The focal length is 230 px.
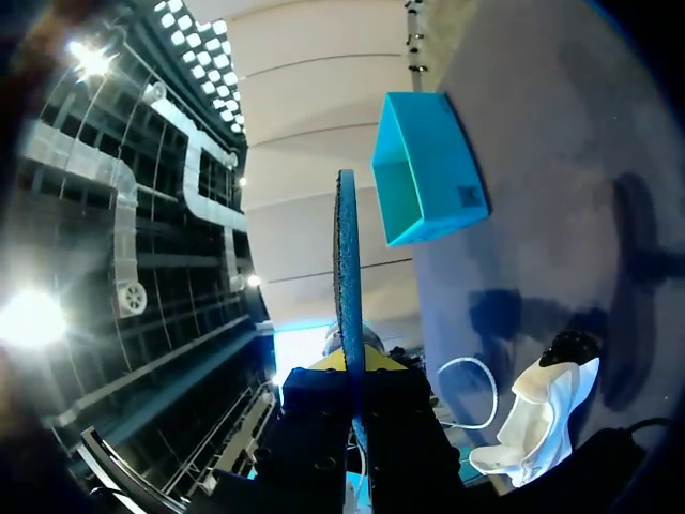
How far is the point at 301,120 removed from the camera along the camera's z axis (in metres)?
1.848

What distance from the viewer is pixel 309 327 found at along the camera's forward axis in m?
1.991

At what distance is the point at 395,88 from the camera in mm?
1781

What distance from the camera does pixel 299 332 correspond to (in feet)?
6.317

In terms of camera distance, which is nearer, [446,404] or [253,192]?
[446,404]

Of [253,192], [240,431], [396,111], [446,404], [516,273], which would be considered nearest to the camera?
[516,273]

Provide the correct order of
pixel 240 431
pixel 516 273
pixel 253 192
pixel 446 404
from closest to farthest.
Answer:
pixel 516 273
pixel 446 404
pixel 253 192
pixel 240 431

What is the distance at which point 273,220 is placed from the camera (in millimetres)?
1806

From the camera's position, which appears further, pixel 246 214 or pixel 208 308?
pixel 208 308

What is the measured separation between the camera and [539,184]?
0.733ft

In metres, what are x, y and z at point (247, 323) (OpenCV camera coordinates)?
(-3.170, 1.742, 5.807)

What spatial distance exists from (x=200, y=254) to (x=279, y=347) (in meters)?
4.170

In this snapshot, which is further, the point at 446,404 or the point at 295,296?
the point at 295,296

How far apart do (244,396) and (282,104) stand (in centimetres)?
646.4

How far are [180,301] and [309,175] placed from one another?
412.5 centimetres

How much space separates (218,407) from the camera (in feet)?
12.046

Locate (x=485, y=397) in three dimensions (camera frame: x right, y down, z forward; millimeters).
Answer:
(317, 333, 421)

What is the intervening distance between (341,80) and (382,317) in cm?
235.7

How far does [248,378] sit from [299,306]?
16.433 feet

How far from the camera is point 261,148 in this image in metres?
1.894

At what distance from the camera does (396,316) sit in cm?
207.4

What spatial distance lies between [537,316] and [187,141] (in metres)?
5.868

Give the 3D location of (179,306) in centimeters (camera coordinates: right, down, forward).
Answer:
(-374.0, 90.6, 358.2)
